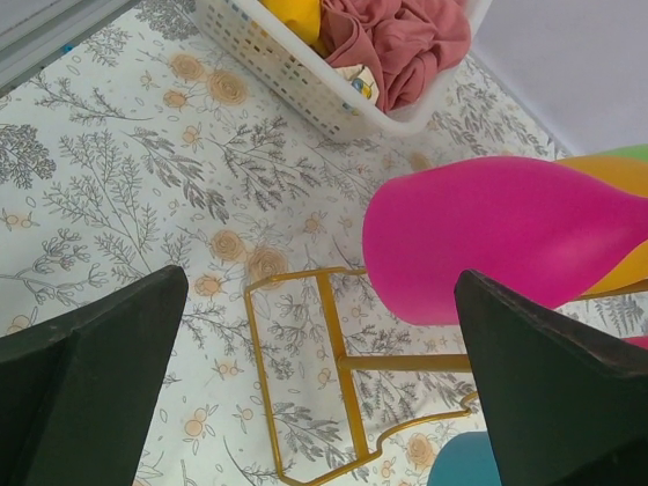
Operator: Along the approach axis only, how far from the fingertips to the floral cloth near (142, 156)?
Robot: 20.3 centimeters along the approach axis.
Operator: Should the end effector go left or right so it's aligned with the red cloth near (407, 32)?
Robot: Right, as far as I can tell.
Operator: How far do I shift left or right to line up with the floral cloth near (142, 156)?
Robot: 15.0 centimeters to the left.
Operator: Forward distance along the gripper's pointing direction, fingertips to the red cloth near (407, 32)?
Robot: Something like 33.3 centimeters.
